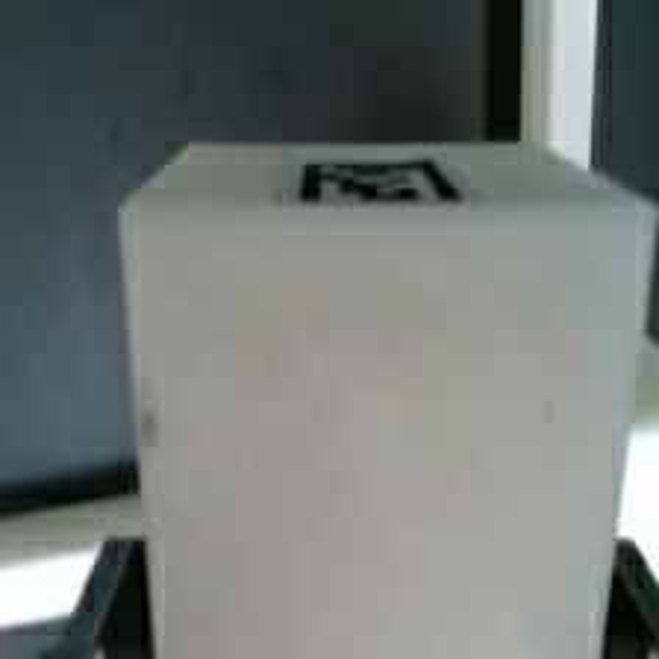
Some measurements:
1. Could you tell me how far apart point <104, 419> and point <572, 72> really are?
About 10.1 in.
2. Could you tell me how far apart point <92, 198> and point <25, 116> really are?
About 1.4 in.
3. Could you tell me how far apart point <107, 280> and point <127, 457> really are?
About 2.3 in.
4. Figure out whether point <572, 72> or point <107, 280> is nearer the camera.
Point <572, 72>.
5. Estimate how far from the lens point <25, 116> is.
About 8.9 in.
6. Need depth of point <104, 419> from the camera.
About 10.1 in.
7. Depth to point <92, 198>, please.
About 9.3 in.
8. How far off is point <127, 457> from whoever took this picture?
About 10.3 in.
